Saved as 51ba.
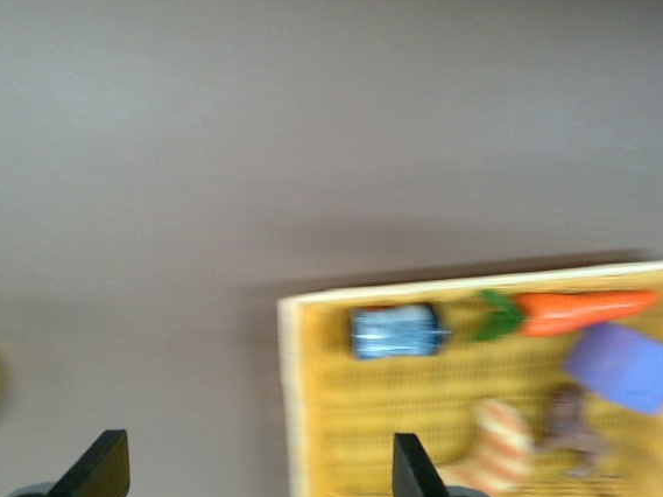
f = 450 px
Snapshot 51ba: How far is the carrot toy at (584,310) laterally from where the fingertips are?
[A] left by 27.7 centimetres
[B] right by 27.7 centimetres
B
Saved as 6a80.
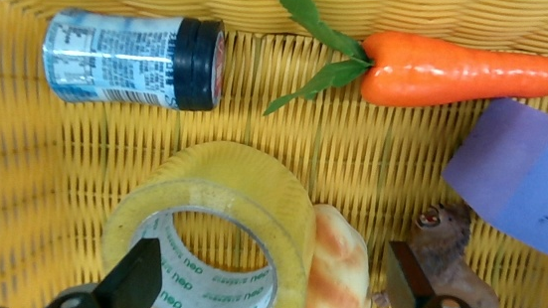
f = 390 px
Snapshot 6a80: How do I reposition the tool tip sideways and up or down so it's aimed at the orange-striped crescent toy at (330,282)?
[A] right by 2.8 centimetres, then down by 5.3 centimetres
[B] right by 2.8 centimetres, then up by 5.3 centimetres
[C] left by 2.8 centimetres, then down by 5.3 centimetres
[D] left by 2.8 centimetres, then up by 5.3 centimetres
A
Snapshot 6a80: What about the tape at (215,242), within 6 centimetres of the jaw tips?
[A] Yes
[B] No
B
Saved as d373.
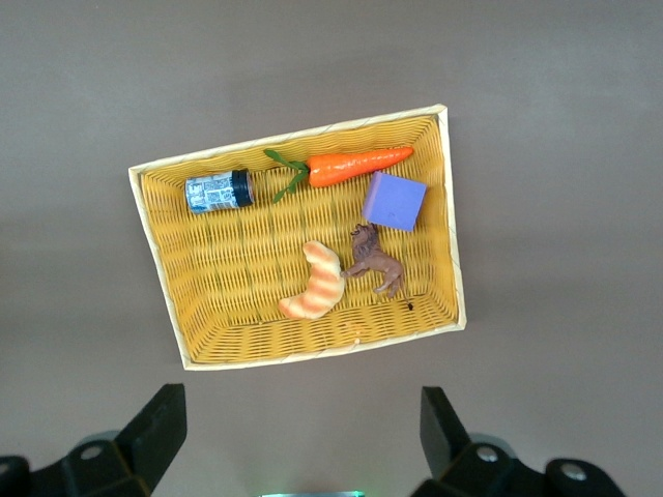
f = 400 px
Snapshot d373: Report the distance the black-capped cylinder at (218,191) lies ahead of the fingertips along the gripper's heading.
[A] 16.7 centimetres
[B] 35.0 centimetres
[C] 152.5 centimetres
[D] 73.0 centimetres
B
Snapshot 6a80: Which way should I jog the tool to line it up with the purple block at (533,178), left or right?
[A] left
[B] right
B
